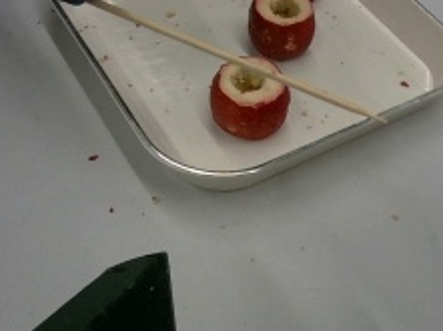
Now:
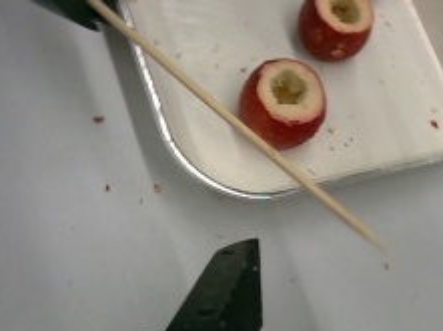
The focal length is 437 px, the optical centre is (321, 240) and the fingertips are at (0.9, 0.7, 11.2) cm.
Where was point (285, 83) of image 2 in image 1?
[246, 79]
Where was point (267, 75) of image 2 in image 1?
[226, 73]
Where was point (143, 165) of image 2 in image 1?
[139, 184]
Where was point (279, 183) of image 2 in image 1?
[261, 159]
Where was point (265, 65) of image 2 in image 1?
[223, 67]
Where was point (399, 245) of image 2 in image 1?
[403, 196]
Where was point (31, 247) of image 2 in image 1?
[55, 274]
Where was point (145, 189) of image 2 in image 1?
[145, 203]
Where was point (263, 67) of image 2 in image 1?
[222, 69]
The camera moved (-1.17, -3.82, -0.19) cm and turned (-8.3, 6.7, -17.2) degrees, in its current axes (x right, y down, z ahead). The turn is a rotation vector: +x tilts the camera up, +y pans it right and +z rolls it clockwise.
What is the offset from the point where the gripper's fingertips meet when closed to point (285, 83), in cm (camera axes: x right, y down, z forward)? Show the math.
Match in image 1: (246, 79)
Lens distortion: small
Without the rotation = (246, 79) rotated by (8.3, -6.7, 17.2) degrees = (252, -26)
Disparity in y = -26 - 83 = -109 px
Pixels from centre = -26 - 240 = -266 px
Depth = (focal length · move down - pixels from centre · move ahead) / disparity = (437 · (-3.82) - (-266) · (-0.19)) / (-109) = (-1669.34 - 50.54) / (-109) = -1719.88 / (-109) = 15.8 cm
Right of the camera = (x - centre x) · depth / focal length = (285 - 321) · 15.8 / 437 = -1.3 cm
Down from the camera = (y - centre y) · depth / focal length = (83 - 240) · 15.8 / 437 = -5.7 cm
From the fingertips = (right, down, depth) - fingertips = (-1.3, -5.7, 15.8) - (0.9, 0.7, 11.2) = (-2.2, -6.4, 4.6) cm
Would the fingertips close on that exact spot? no
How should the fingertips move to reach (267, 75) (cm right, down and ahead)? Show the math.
Match in image 1: (226, 73)
Lens distortion: small
Without the rotation = (226, 73) rotated by (8.3, -6.7, 17.2) degrees = (232, -41)
Disparity in y = -41 - 75 = -116 px
Pixels from centre = -41 - 240 = -281 px
Depth = (focal length · move down - pixels from centre · move ahead) / disparity = (437 · (-3.82) - (-281) · (-0.19)) / (-116) = (-1669.34 - 53.39) / (-116) = -1722.73 / (-116) = 14.9 cm
Right of the camera = (x - centre x) · depth / focal length = (267 - 321) · 14.9 / 437 = -1.8 cm
Down from the camera = (y - centre y) · depth / focal length = (75 - 240) · 14.9 / 437 = -5.6 cm
From the fingertips = (right, down, depth) - fingertips = (-1.8, -5.6, 14.9) - (0.9, 0.7, 11.2) = (-2.7, -6.3, 3.7) cm
Would the fingertips close on that exact spot? no
